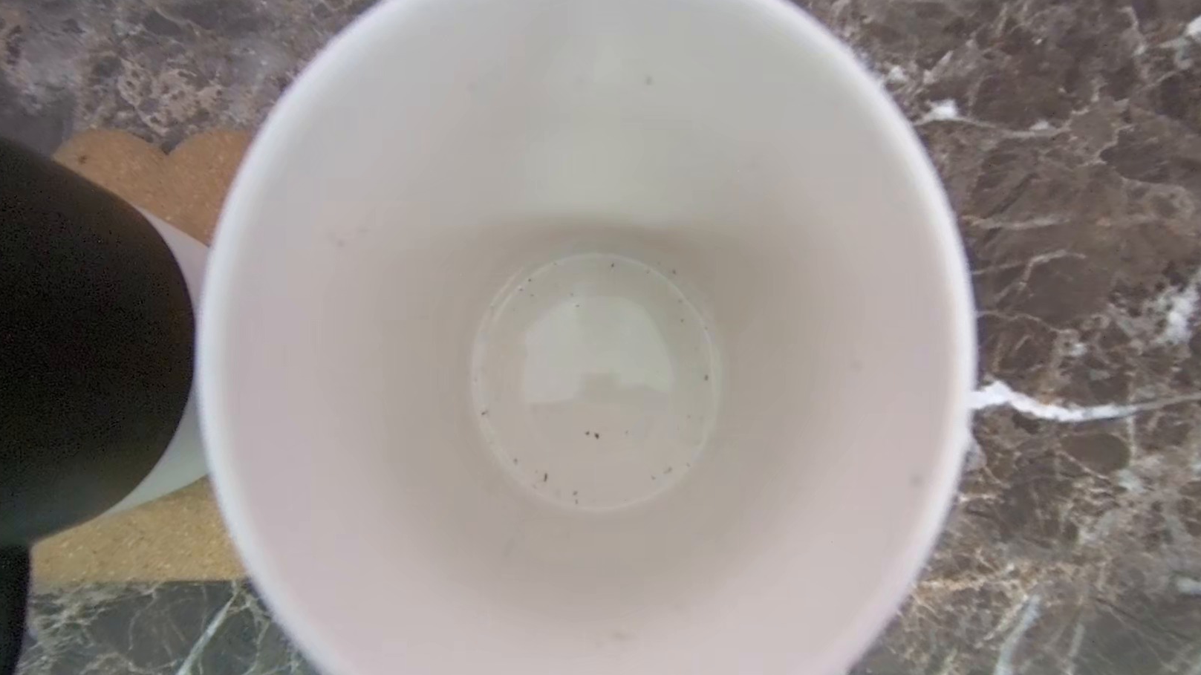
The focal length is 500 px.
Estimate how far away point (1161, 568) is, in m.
0.153
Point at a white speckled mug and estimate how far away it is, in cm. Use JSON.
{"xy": [587, 335], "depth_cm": 13.1}
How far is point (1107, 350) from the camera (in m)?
0.157
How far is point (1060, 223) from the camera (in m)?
0.159
